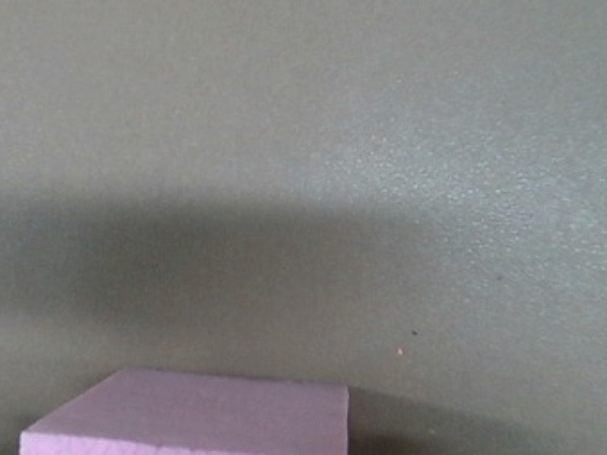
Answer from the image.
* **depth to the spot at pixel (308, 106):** 18.1 centimetres
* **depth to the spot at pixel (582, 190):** 17.8 centimetres
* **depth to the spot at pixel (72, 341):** 18.4 centimetres
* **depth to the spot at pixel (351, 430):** 18.0 centimetres
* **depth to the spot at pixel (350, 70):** 18.1 centimetres
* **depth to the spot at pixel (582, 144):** 17.8 centimetres
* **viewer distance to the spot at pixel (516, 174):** 17.9 centimetres
